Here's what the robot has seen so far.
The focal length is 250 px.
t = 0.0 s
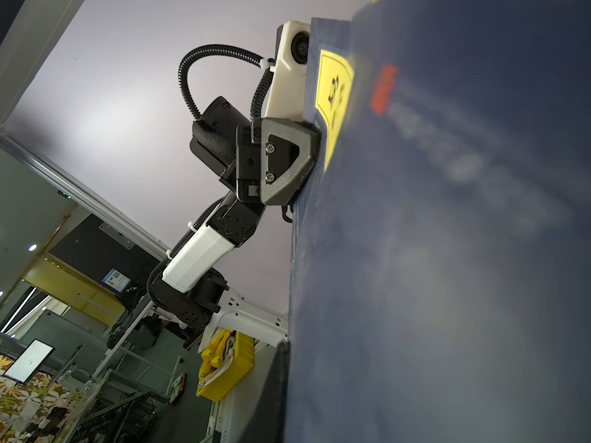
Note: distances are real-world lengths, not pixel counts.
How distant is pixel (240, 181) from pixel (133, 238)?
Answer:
Around 68.7 cm
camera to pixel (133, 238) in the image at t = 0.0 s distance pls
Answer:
Around 74.7 cm
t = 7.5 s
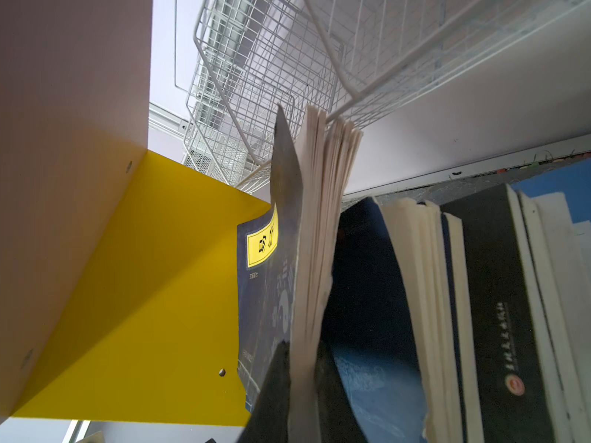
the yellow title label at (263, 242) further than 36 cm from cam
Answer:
No
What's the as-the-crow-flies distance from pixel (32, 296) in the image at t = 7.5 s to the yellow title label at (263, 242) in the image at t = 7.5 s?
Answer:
Around 11.5 cm
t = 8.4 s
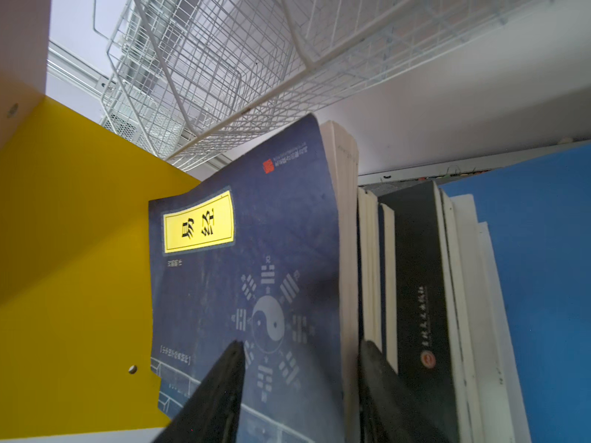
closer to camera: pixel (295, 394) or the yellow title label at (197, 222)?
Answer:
Pixel (295, 394)
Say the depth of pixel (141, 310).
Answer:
Around 21.1 cm
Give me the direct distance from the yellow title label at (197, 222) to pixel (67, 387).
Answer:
Around 13.6 cm
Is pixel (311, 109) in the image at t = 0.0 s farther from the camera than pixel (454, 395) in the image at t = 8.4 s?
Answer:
Yes
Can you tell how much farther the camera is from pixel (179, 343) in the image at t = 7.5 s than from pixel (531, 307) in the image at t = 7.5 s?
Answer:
Around 11.8 cm
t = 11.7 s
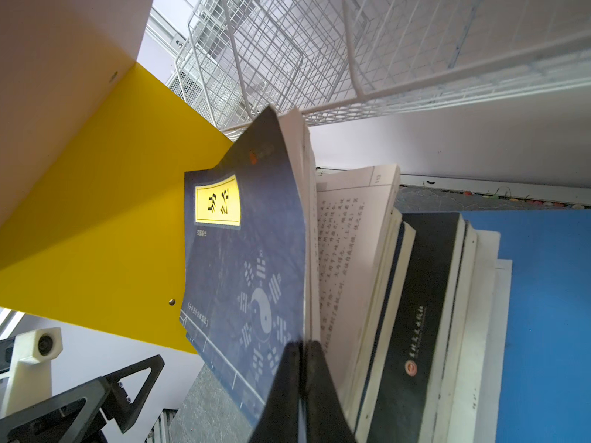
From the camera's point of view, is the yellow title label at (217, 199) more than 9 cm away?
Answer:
Yes
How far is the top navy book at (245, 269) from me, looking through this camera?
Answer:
Around 13.7 cm
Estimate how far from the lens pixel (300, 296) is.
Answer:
Around 9.3 cm
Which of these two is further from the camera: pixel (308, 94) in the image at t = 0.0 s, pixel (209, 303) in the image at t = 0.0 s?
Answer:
Pixel (209, 303) in the image at t = 0.0 s
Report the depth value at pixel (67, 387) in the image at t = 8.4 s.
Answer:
Around 17.2 cm
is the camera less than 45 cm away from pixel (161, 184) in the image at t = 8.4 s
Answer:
Yes
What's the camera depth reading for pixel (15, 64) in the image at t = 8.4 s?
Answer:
Around 12.8 cm
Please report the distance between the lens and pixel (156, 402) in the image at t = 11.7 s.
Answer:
Around 67.0 cm
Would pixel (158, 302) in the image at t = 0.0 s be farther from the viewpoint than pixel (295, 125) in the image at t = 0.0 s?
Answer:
Yes
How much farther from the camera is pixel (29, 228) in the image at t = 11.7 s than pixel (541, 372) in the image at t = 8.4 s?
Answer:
4.9 cm
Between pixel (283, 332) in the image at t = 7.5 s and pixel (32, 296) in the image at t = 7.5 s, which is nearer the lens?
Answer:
Pixel (283, 332) in the image at t = 7.5 s
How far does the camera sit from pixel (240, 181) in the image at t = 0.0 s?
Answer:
Around 21.8 cm
